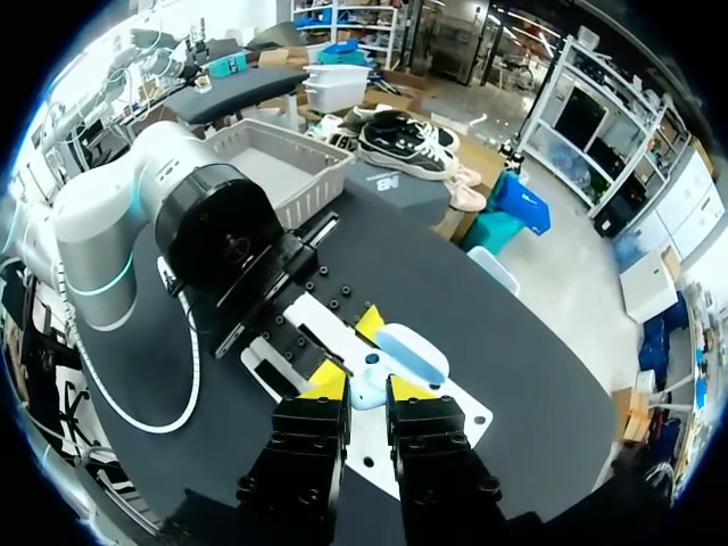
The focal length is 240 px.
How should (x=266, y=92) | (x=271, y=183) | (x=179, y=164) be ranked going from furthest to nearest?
1. (x=266, y=92)
2. (x=271, y=183)
3. (x=179, y=164)

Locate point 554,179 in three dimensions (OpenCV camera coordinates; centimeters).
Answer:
(220.7, -127.0, 201.5)

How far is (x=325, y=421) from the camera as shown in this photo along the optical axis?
0.242ft

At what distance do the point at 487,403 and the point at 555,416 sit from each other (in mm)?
149

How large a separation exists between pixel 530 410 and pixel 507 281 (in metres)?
0.889

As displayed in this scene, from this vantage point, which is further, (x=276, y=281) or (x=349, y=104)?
(x=349, y=104)

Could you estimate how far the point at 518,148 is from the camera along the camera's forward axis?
6.755 ft

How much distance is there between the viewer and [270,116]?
1610 mm

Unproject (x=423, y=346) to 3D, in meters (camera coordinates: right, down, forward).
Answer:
(0.029, 0.032, 0.122)

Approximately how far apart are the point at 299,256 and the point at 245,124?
1.673 ft

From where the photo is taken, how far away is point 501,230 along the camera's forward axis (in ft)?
3.353

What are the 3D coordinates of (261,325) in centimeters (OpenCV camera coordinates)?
(-7.1, 2.6, 14.5)

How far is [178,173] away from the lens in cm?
12.9

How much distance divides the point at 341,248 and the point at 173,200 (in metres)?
0.277

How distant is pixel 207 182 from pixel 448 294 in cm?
31.8

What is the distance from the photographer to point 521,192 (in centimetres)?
101.2

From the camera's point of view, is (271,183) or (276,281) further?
(271,183)

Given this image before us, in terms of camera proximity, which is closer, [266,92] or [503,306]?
[503,306]

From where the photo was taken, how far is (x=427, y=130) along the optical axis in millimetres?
587

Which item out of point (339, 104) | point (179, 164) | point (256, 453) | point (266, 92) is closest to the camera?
point (179, 164)

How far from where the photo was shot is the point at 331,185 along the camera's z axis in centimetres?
36.5

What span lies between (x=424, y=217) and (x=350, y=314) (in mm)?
578

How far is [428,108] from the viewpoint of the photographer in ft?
7.513
